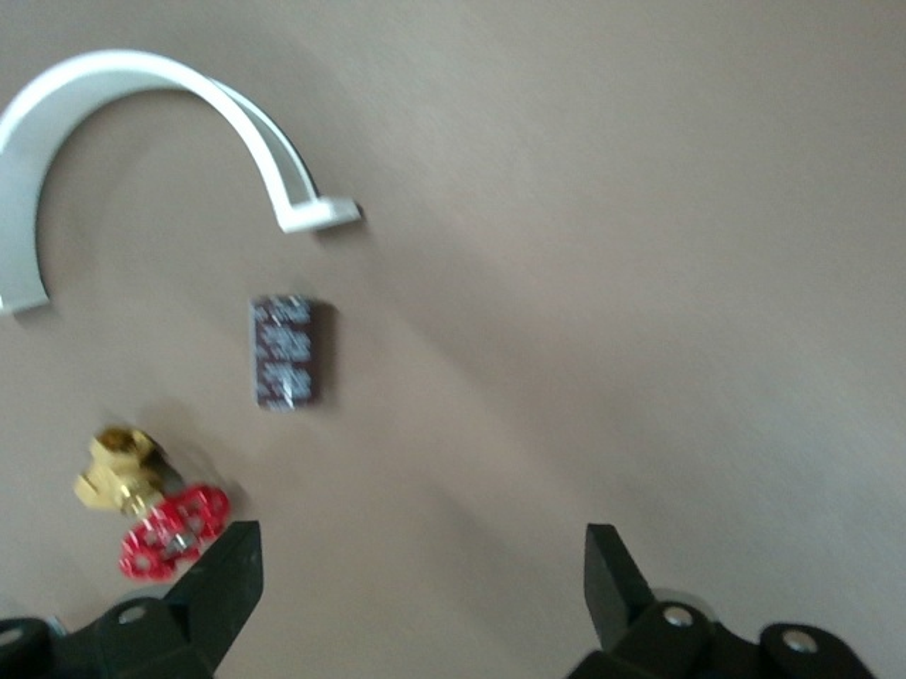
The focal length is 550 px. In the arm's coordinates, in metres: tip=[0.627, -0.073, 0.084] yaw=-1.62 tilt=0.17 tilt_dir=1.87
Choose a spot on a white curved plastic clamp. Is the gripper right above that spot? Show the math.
White curved plastic clamp: at (67, 92)
Spot straight below the gripper: (466, 451)
Gap right in the picture ≈ -0.169 m
Gap up in the picture ≈ 0.165 m
Picture right, in the arm's axes = (cos(yaw), sin(yaw)) = (cos(-1.62), sin(-1.62)) = (-0.049, -0.999)
Picture up, in the arm's axes = (-sin(yaw), cos(yaw)) = (0.999, -0.049)
Move = gap right × picture right + gap up × picture up = -0.169 × (-0.049, -0.999) + 0.165 × (0.999, -0.049) = (0.173, 0.161) m
Target = tip + move = (0.627, -0.073) + (0.173, 0.161) = (0.800, 0.088) m
Distance to move = √(0.173² + 0.161²) = 0.236 m
Lined up (within 0.02 m)? 0.236 ≥ 0.02, so no
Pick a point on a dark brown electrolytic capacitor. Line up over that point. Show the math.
Dark brown electrolytic capacitor: at (285, 318)
Spot straight below the gripper: (466, 451)
Gap right in the picture ≈ -0.071 m
Gap up in the picture ≈ 0.065 m
Picture right, in the arm's axes = (cos(yaw), sin(yaw)) = (cos(-1.62), sin(-1.62)) = (-0.049, -0.999)
Picture up, in the arm's axes = (-sin(yaw), cos(yaw)) = (0.999, -0.049)
Move = gap right × picture right + gap up × picture up = -0.071 × (-0.049, -0.999) + 0.065 × (0.999, -0.049) = (0.068, 0.068) m
Target = tip + move = (0.627, -0.073) + (0.068, 0.068) = (0.695, -0.005) m
Distance to move = √(0.068² + 0.068²) = 0.096 m
Lined up before the move (within 0.02 m)? 0.096 ≥ 0.02, so no
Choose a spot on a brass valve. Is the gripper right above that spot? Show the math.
Brass valve: at (121, 484)
Spot straight below the gripper: (466, 451)
Gap right in the picture ≈ -0.165 m
Gap up in the picture ≈ -0.014 m
Picture right, in the arm's axes = (cos(yaw), sin(yaw)) = (cos(-1.62), sin(-1.62)) = (-0.049, -0.999)
Picture up, in the arm's axes = (-sin(yaw), cos(yaw)) = (0.999, -0.049)
Move = gap right × picture right + gap up × picture up = -0.165 × (-0.049, -0.999) + (-0.014) × (0.999, -0.049) = (-0.006, 0.166) m
Target = tip + move = (0.627, -0.073) + (-0.006, 0.166) = (0.621, 0.093) m
Distance to move = √((-0.006)² + 0.166²) = 0.166 m
Lined up (within 0.02 m)? 0.166 ≥ 0.02, so no
